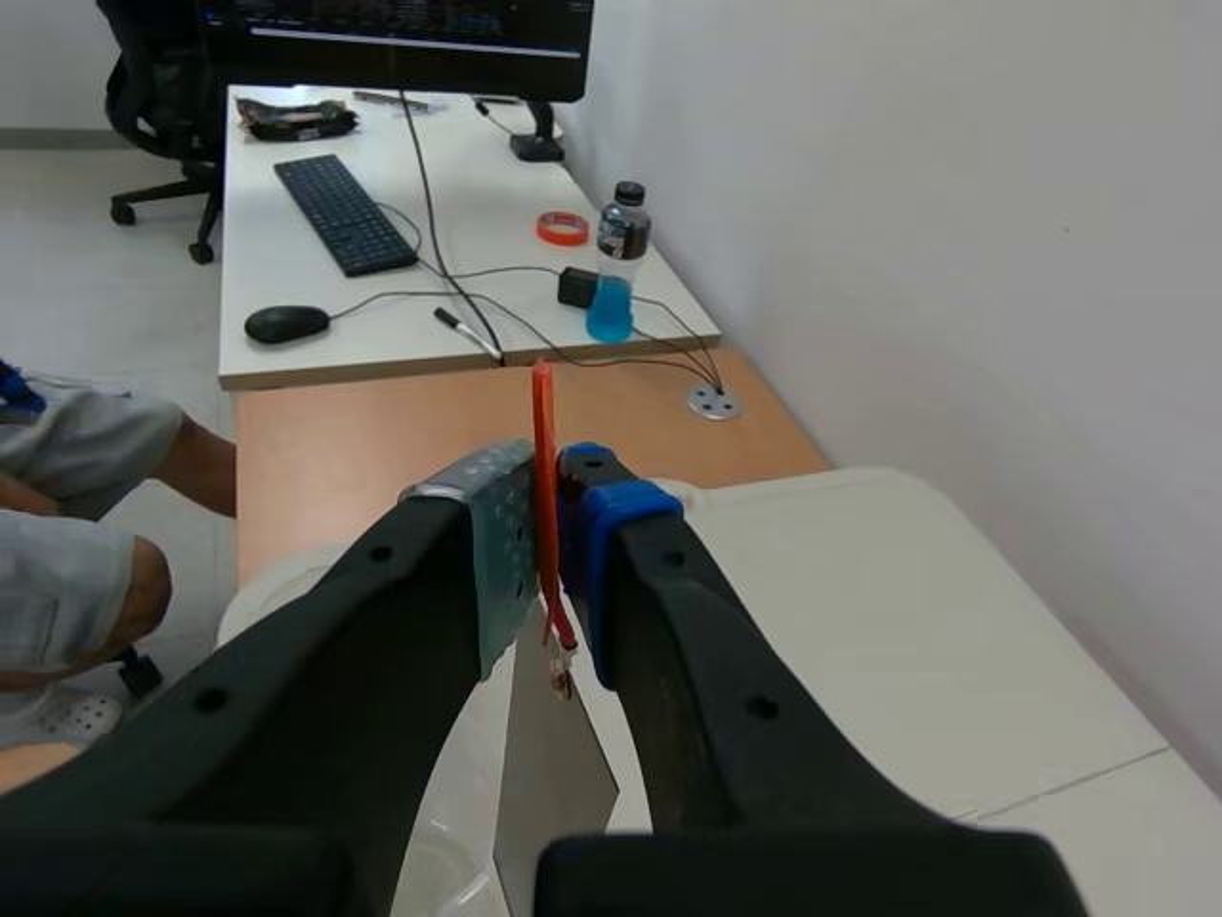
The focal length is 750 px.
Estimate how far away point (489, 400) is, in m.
0.956
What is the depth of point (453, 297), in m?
1.102
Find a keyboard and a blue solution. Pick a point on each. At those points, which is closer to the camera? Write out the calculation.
Keyboard: at (340, 211), depth ≈ 121.6 cm
Blue solution: at (608, 319), depth ≈ 107.6 cm
Depths: 107.6 < 121.6
Answer: blue solution
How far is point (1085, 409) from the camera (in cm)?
63.3
